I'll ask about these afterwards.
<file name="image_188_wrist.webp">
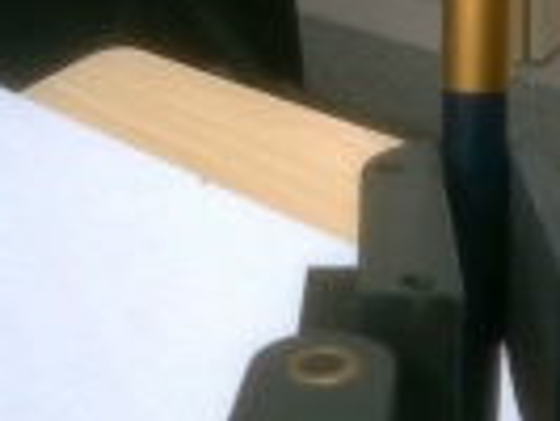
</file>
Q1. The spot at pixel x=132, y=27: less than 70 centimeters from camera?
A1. no

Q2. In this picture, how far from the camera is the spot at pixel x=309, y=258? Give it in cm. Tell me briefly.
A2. It's 38.6 centimeters away.

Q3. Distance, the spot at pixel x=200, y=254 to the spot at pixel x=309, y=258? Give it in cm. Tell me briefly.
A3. That's roughly 4.8 centimeters.

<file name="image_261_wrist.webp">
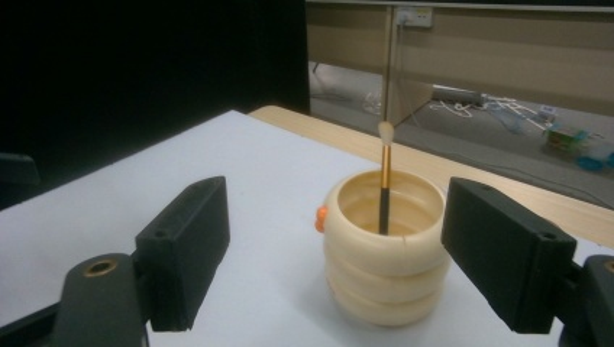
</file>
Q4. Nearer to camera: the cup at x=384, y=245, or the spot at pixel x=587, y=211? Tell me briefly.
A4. The nearer one is the cup at x=384, y=245.

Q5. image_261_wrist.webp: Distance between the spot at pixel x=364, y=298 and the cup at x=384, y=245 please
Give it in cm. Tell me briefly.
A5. Approximately 6.3 centimeters.

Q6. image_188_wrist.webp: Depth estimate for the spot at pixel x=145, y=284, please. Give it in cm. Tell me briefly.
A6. 38.9 centimeters or so.

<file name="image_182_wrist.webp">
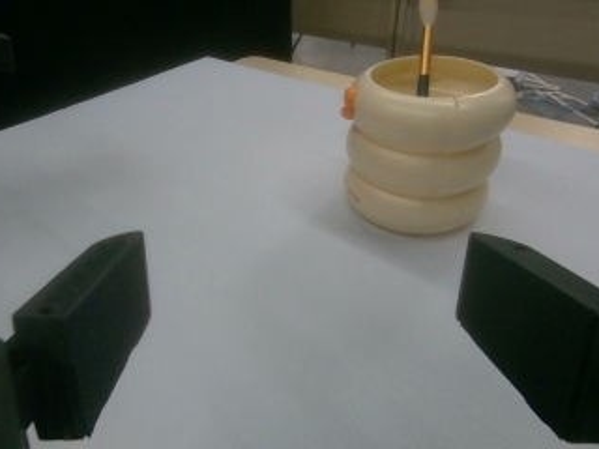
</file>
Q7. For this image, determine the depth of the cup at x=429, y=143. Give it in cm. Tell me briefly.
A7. That's 24.5 centimeters.

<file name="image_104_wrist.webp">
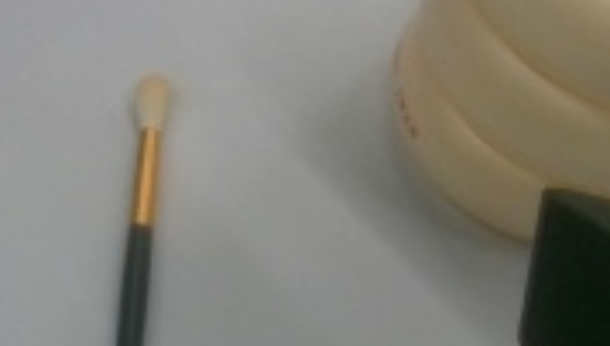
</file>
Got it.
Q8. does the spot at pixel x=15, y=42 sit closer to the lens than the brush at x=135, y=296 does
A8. no

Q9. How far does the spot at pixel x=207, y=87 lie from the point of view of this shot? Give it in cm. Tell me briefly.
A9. Around 26.2 centimeters.

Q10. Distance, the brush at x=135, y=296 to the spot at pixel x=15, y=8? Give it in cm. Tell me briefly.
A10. approx 12.5 centimeters

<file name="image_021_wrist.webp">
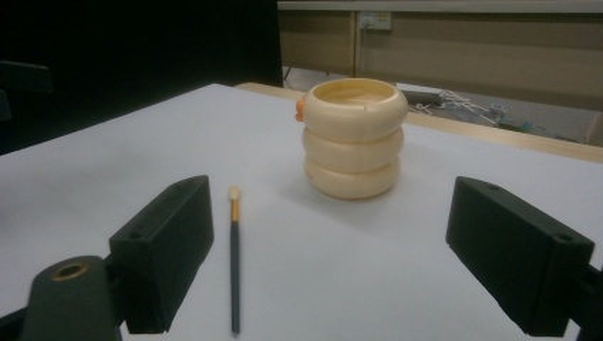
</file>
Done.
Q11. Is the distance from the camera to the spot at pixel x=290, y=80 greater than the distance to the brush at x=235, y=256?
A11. yes

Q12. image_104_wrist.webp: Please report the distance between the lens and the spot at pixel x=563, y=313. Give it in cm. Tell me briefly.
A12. About 9.4 centimeters.

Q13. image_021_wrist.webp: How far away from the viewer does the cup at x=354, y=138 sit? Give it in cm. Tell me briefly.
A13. Roughly 27.0 centimeters.

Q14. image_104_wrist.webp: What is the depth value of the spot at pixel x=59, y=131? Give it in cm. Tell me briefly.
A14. I'd estimate 24.2 centimeters.

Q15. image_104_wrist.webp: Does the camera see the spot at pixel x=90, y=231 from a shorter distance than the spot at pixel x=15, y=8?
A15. yes

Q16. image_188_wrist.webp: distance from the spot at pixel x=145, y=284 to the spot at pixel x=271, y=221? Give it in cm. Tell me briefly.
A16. Looks like 6.1 centimeters.

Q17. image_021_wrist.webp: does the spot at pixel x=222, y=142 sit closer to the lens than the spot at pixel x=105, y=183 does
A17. no

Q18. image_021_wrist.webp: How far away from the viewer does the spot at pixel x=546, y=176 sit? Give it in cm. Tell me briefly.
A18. Roughly 32.9 centimeters from the viewpoint.

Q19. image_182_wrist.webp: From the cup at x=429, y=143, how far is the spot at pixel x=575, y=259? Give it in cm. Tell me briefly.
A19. About 13.0 centimeters, straight-line.

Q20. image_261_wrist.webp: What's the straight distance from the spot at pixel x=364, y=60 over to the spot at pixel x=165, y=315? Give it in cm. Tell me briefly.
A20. Looks like 176.2 centimeters.

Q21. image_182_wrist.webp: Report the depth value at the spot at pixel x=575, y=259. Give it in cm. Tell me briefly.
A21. It's 27.9 centimeters away.

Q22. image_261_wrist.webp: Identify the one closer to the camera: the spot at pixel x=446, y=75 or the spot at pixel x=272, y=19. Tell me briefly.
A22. The closer one is the spot at pixel x=272, y=19.

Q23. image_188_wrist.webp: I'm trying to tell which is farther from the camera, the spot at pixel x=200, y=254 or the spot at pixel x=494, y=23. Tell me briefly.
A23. The spot at pixel x=200, y=254.

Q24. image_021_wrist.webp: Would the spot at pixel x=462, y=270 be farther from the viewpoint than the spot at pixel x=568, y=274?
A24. yes

